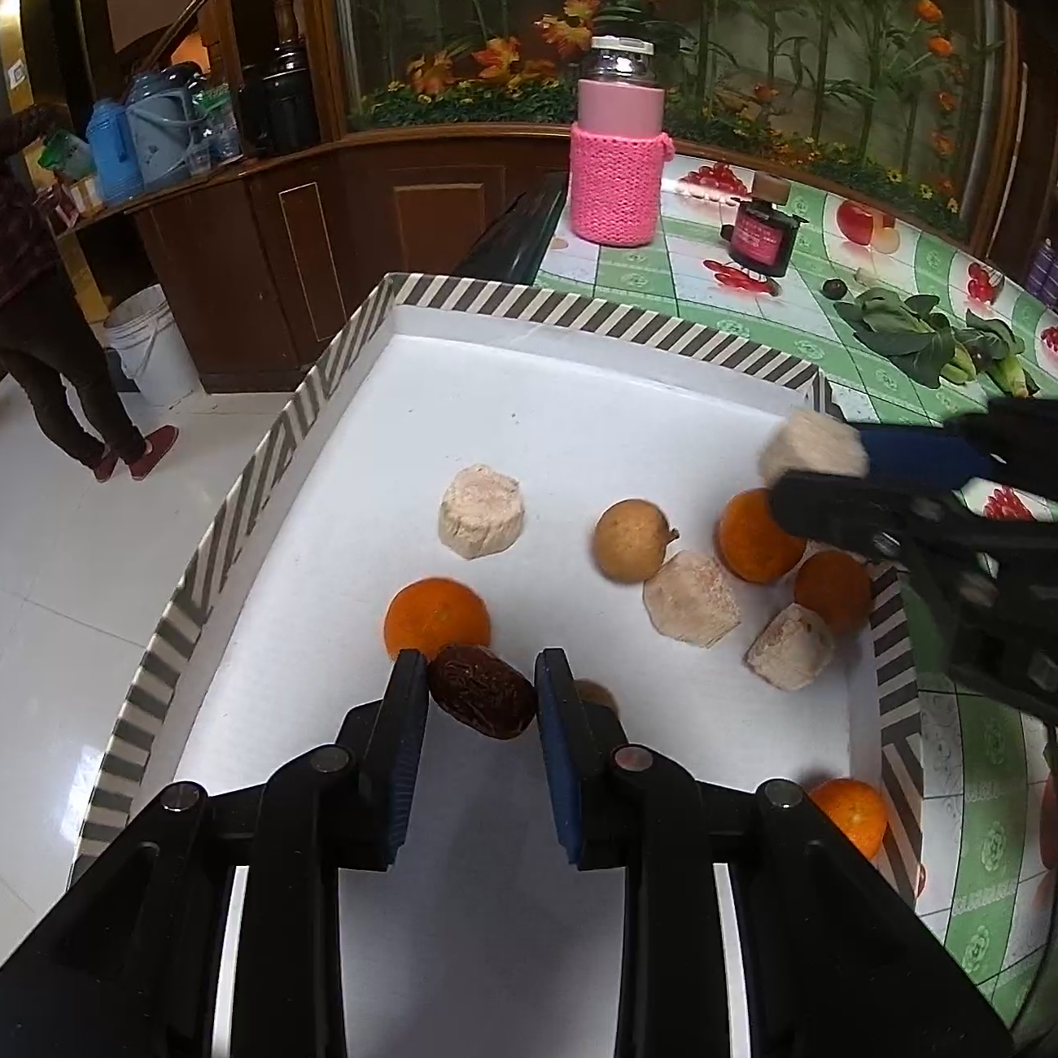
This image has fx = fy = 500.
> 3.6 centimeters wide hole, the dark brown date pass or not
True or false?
true
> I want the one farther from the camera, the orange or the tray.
tray
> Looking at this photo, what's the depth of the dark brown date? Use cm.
11.3
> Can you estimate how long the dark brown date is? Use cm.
2.8
